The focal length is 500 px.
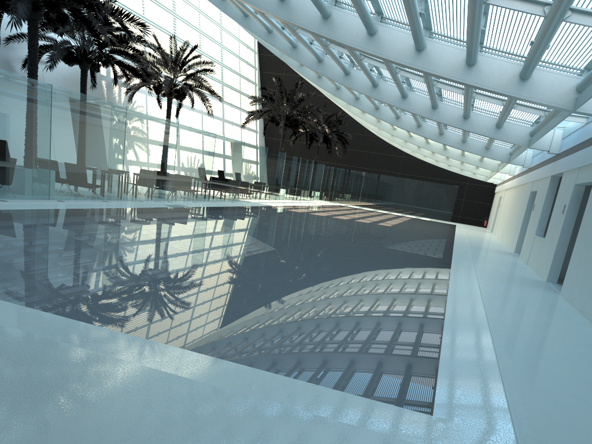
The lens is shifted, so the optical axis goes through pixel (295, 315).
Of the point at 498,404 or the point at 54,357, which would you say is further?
the point at 498,404

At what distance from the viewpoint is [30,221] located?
9201 millimetres

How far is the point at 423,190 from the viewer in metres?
37.7

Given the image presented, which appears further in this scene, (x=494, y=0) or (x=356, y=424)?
(x=494, y=0)

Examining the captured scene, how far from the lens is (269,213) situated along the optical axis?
19.9m

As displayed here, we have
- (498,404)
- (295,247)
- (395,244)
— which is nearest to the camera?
(498,404)

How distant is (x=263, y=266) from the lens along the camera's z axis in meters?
8.43

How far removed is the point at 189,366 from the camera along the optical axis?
379cm

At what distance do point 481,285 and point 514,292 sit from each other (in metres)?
0.60

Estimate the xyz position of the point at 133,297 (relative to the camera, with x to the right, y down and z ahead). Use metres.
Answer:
(-1.75, -0.20, 5.42)

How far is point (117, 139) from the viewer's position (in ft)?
46.8

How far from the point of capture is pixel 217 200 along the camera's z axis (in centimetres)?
2104

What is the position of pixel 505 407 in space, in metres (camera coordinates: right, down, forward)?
(1.64, 0.72, 3.94)

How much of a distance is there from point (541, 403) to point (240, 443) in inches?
105

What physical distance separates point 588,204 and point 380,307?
5705 millimetres

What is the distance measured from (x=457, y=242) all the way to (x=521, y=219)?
243cm

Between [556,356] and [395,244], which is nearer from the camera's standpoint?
[556,356]

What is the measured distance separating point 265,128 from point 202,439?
30.7 meters

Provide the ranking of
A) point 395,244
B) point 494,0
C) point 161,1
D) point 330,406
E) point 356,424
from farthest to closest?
1. point 161,1
2. point 395,244
3. point 494,0
4. point 330,406
5. point 356,424

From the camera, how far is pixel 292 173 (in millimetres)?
29377

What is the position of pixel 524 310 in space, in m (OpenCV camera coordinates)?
(3.61, -0.09, 7.97)

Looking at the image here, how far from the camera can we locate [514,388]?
4366mm

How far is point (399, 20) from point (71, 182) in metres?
8.76
